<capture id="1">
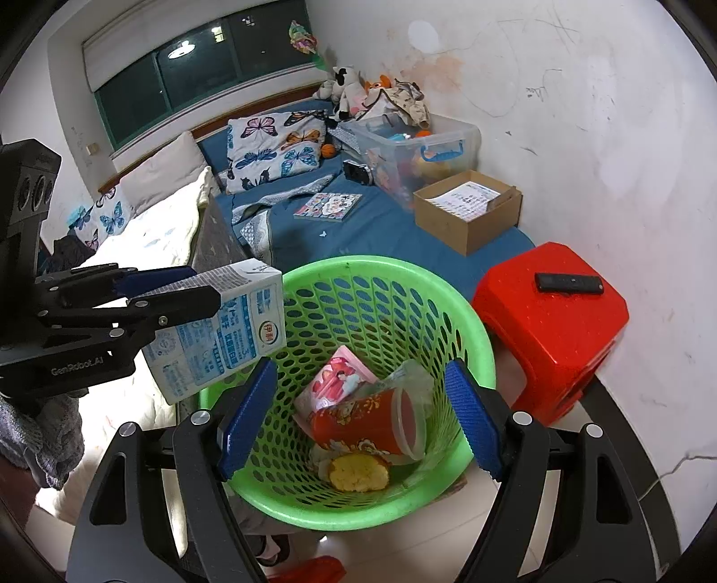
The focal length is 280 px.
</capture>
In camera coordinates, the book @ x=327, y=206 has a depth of 38.1 in.
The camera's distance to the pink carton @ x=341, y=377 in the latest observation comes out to 13.9 in.
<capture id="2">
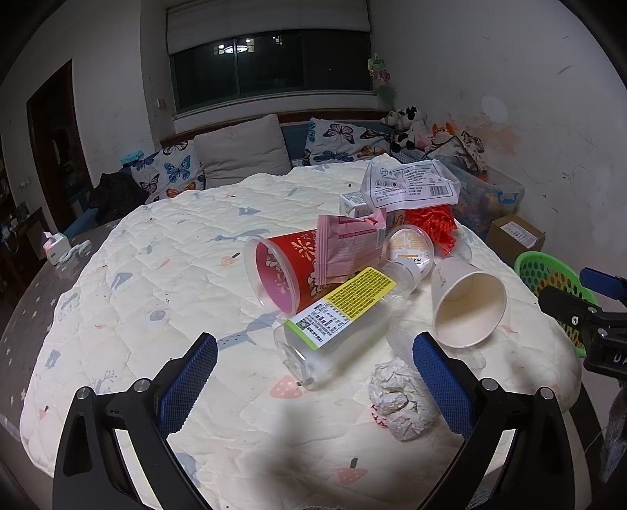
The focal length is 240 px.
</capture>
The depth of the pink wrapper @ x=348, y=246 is 8.1 in.
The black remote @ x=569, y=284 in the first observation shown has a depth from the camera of 16.5 in.
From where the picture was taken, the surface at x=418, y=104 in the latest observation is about 55.2 in away.
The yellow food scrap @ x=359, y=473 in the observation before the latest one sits 10.6 in from the camera.
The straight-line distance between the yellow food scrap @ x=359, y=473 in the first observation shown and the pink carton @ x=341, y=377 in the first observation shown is 5.1 in.
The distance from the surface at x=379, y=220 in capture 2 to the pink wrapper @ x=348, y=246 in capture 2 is 3.3 in.
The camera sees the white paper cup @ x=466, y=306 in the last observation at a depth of 8.1 in.
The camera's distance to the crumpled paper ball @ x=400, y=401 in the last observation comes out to 5.5 in.
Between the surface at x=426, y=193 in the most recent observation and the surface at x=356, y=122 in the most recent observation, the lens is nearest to the surface at x=426, y=193 in the most recent observation.
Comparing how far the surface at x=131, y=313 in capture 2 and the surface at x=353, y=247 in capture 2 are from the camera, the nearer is the surface at x=353, y=247 in capture 2.
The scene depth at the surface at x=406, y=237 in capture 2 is 10.8 in.
